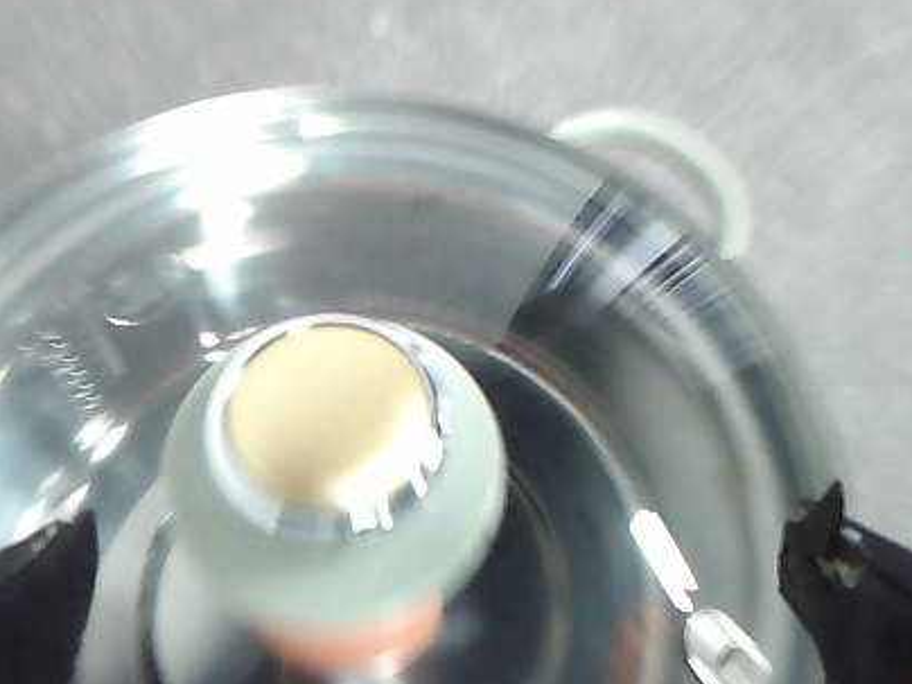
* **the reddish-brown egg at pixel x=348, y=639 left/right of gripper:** Left.
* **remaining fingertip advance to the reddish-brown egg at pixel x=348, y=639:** 0.058m.
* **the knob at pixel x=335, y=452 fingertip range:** 0.062m.
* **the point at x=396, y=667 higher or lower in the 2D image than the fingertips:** Lower.
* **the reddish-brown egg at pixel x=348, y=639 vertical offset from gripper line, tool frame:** Down: 0.059m.
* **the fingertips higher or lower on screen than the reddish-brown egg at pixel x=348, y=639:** Higher.
